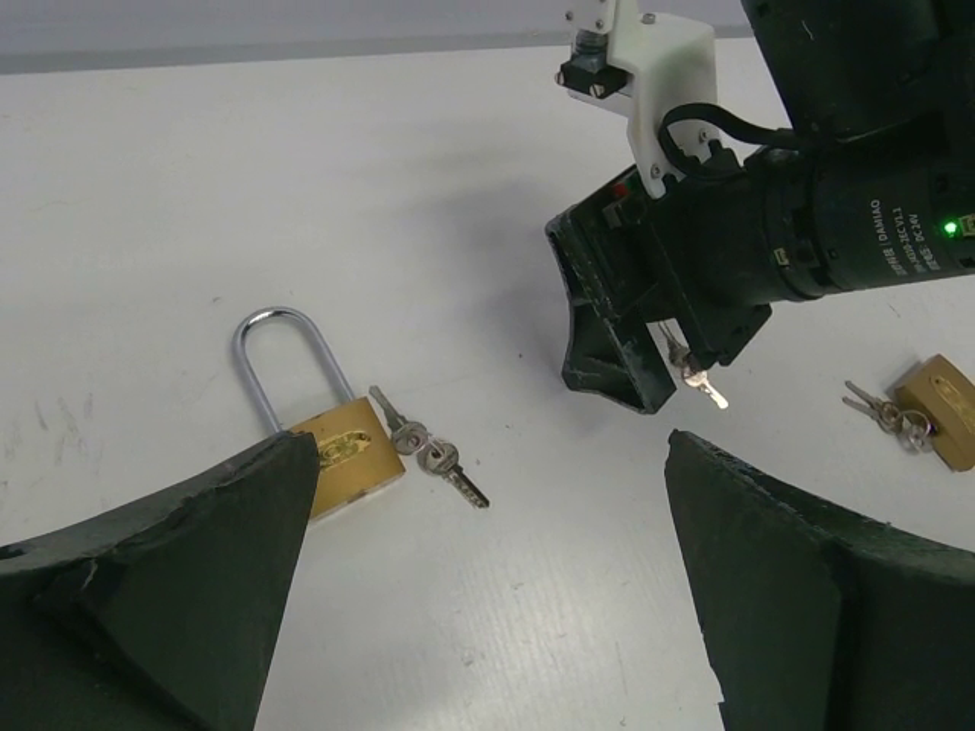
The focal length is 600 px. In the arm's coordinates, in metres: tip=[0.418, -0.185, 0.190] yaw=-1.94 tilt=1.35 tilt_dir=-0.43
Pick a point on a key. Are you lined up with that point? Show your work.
Key: pixel (437, 457)
Where the gripper would land if lowered vertically: (409, 556)
Error right in the image ≈ 0.010 m
Error up in the image ≈ 0.051 m
Image right, in the arm's axes = (cos(yaw), sin(yaw)) = (cos(-1.94), sin(-1.94)) = (-0.361, -0.933)
Image up, in the arm's axes = (-sin(yaw), cos(yaw)) = (0.933, -0.361)
Move = error right × image right + error up × image up = 0.010 × (-0.361, -0.933) + 0.051 × (0.933, -0.361) = (0.044, -0.028) m
New position = tip + move = (0.418, -0.185) + (0.044, -0.028) = (0.462, -0.213) m
Distance to move = √(0.044² + (-0.028)²) = 0.052 m
Lined up (within 0.02 m)? 0.052 ≥ 0.02, so no
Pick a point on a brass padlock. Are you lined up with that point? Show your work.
Brass padlock: pixel (939, 392)
Where the gripper would land if lowered vertically: (409, 556)
Error right in the image ≈ 0.345 m
Error up in the image ≈ 0.118 m
Image right, in the arm's axes = (cos(yaw), sin(yaw)) = (cos(-1.94), sin(-1.94)) = (-0.361, -0.933)
Image up, in the arm's axes = (-sin(yaw), cos(yaw)) = (0.933, -0.361)
Move = error right × image right + error up × image up = 0.345 × (-0.361, -0.933) + 0.118 × (0.933, -0.361) = (-0.014, -0.364) m
New position = tip + move = (0.418, -0.185) + (-0.014, -0.364) = (0.404, -0.549) m
Distance to move = √((-0.014)² + (-0.364)²) = 0.364 m
Lined up (within 0.02 m)? 0.364 ≥ 0.02, so no
